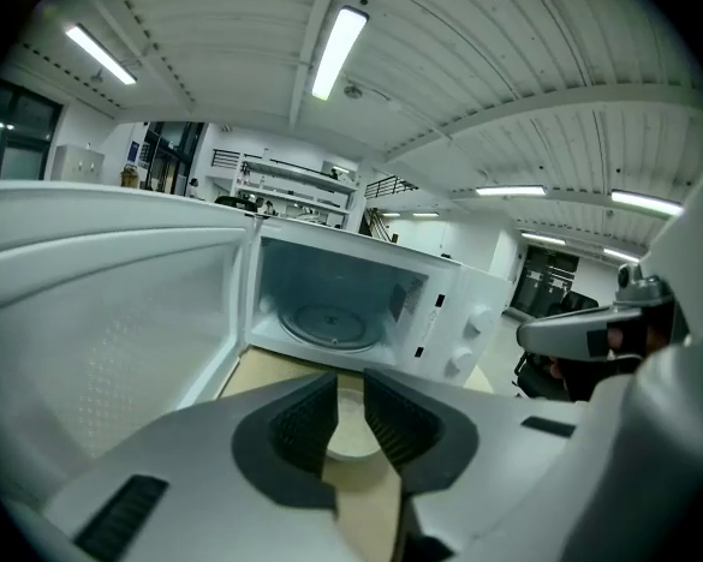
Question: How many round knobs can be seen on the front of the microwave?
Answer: There are two round knobs on the front of the microwave.

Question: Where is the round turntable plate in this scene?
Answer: The round turntable plate is inside the open microwave, on its floor.

Question: quick q: the surface at (221, 377) under 0.09 m from the cam? True or false?
Answer: False.

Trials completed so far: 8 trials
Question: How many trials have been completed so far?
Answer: 8 trials have been completed so far.

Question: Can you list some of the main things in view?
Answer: In view are an open white microwave, a gripper with black fingertips, ceiling lights, shelves in the background and dark windows.

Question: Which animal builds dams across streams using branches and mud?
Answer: A beaver.

